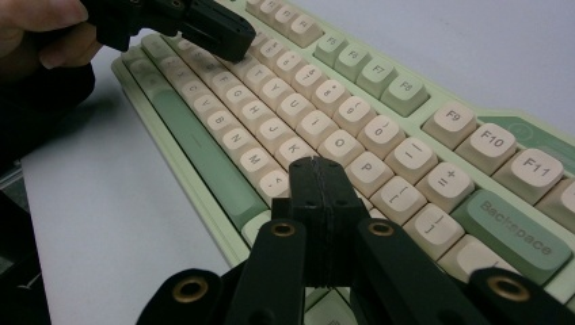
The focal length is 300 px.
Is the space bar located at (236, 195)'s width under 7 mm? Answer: No
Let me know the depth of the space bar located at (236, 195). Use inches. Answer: 5.8 in
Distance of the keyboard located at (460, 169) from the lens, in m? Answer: 0.126 m
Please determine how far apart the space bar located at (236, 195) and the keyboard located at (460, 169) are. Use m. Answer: 0.102 m
